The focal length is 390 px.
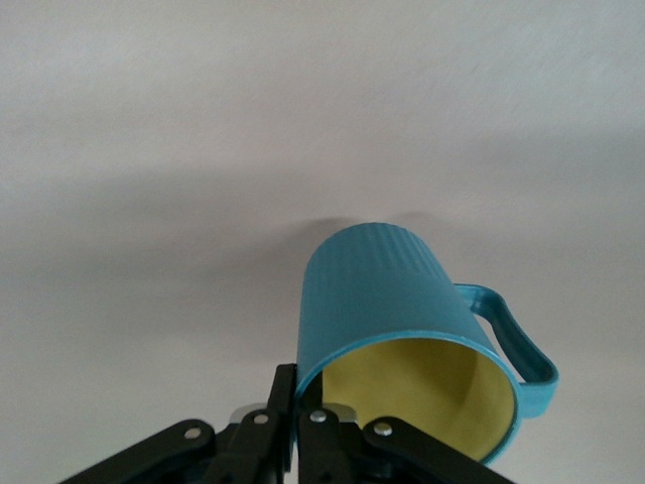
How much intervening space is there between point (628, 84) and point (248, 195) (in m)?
0.24

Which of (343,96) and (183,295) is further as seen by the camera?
(183,295)

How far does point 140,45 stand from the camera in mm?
237

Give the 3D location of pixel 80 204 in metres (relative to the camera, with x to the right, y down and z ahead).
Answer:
(-0.172, -0.028, 0.271)

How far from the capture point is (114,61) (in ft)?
0.79

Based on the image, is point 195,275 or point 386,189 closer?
point 386,189

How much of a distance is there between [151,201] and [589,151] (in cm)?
28.5

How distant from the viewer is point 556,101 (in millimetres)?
232

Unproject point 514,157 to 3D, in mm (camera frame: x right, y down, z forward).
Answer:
(119, -54, 244)

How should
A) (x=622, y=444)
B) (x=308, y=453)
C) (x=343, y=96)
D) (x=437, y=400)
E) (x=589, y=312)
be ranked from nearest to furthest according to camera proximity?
(x=308, y=453)
(x=437, y=400)
(x=343, y=96)
(x=589, y=312)
(x=622, y=444)

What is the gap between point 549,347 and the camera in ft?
0.92

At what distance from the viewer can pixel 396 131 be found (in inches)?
9.55

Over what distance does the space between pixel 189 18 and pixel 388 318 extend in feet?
0.70

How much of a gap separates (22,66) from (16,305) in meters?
0.17

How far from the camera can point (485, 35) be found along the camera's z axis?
0.22 meters

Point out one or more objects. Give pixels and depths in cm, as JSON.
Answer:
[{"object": "cup", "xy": [403, 334], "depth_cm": 12.7}]

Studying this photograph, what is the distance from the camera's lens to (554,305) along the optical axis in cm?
27.1

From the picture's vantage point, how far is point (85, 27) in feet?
0.77
